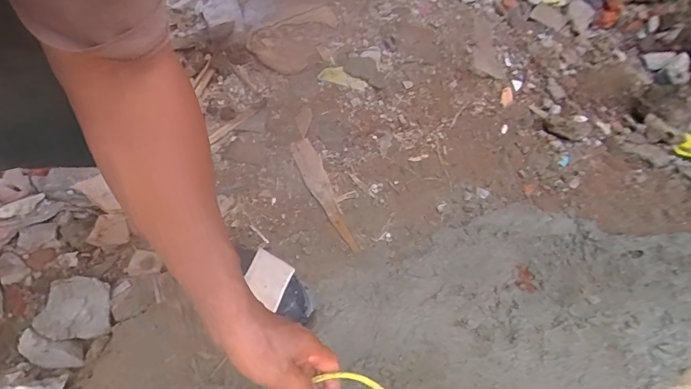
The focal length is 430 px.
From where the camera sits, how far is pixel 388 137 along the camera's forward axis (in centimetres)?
97.5

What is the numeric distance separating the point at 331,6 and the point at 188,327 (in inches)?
37.28

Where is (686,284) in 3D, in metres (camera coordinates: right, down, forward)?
(0.616, 0.163, 0.774)

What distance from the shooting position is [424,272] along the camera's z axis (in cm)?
80.0

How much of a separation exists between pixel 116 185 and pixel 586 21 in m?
1.495

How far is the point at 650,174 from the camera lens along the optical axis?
0.983m

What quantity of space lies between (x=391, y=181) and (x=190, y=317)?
476 mm

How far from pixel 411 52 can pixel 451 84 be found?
0.135 meters

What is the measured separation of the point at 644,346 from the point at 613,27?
1.145m

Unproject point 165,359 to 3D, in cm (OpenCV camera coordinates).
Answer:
(-28.0, 25.5, 66.4)

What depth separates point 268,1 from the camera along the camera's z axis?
1238 millimetres

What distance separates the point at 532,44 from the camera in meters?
1.216

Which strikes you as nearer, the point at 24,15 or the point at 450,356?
the point at 24,15

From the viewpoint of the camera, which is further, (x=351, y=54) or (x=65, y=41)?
(x=351, y=54)

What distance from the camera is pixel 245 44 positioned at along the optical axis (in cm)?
108.3

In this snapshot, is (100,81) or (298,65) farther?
(298,65)

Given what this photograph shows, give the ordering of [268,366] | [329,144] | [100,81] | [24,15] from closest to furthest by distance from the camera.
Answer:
[24,15] → [100,81] → [268,366] → [329,144]

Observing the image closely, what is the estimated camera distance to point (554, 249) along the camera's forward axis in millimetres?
833

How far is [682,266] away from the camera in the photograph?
823 millimetres

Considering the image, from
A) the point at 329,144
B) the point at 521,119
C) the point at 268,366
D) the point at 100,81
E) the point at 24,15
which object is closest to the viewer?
the point at 24,15

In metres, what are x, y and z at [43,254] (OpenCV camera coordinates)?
(-0.535, 0.106, 0.758)

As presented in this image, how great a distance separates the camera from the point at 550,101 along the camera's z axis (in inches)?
42.61

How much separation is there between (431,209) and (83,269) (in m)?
0.661
